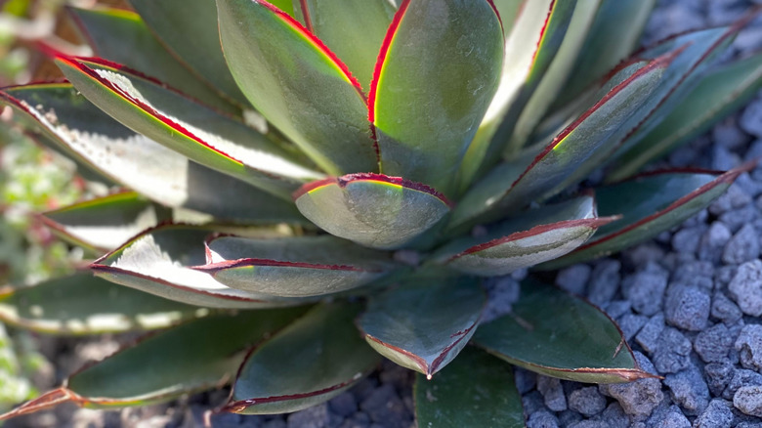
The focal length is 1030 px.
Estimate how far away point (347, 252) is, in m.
0.550
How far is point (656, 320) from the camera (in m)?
0.537
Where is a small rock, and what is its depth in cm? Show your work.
Position in the image: (637, 392)
Edge pixels: (619, 404), (657, 379)
Apparent size = √((657 − 619)² + (404 − 379)²) = 45 px
Actual size ≈ 2.2 cm
Depth = focal length × actual size / apparent size = 1030 × 2.2 / 45 = 50.4 cm
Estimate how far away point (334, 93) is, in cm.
47.8
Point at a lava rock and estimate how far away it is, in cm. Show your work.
Position in the image: (687, 307)
Edge pixels: (667, 290), (705, 323)
Apparent size = √((705 − 667)² + (323 − 290)²) = 50 px
Actual size ≈ 2.6 cm
Depth = focal length × actual size / apparent size = 1030 × 2.6 / 50 = 53.6 cm
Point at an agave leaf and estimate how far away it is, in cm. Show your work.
Position in the image: (186, 126)
Edge pixels: (57, 62), (315, 177)
Apparent size = √((315 − 57)² + (177 − 62)²) = 282 px
Actual size ≈ 14.0 cm
Depth = focal length × actual size / apparent size = 1030 × 14.0 / 282 = 51.1 cm
